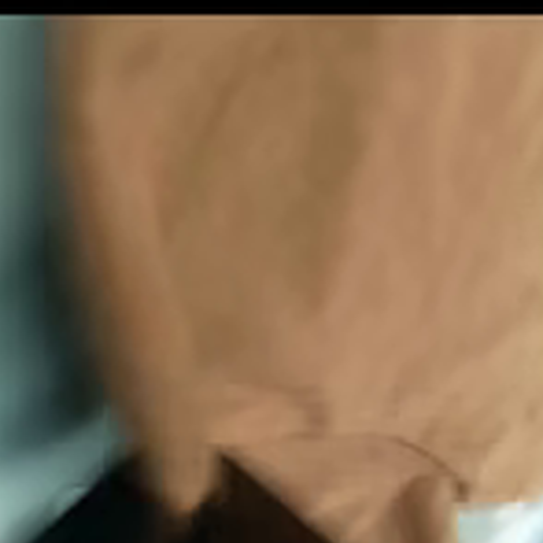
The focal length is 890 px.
ok so pixel 38,470 and pixel 9,72, which one is further away from the camera in this shot
Answer:
Pixel 38,470
If I'm looking through this camera, how far away is pixel 5,356? No need to be exact.
Answer:
About 0.15 meters
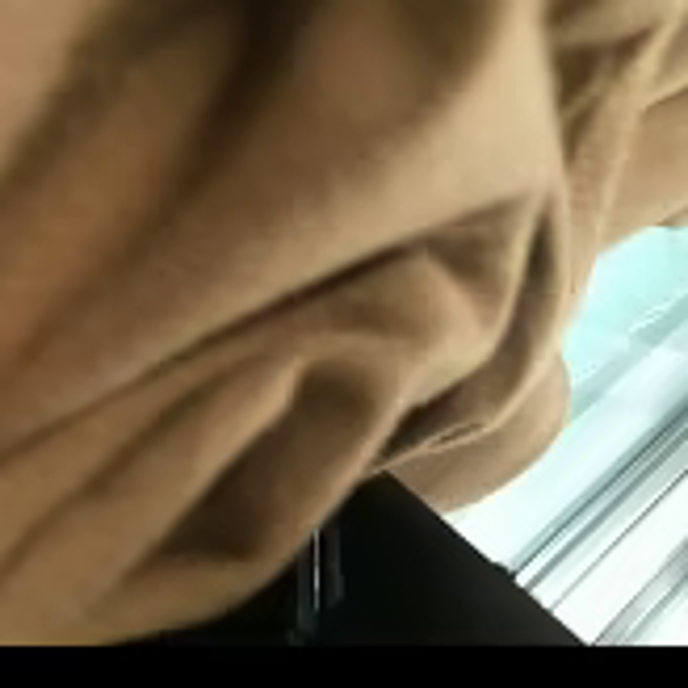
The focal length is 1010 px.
ok so pixel 643,270 and pixel 622,467, which one is further away from the camera in this shot
Answer:
Pixel 622,467
If I'm looking through this camera, how far away is pixel 610,576? No need to be exact.
Answer:
About 0.43 meters
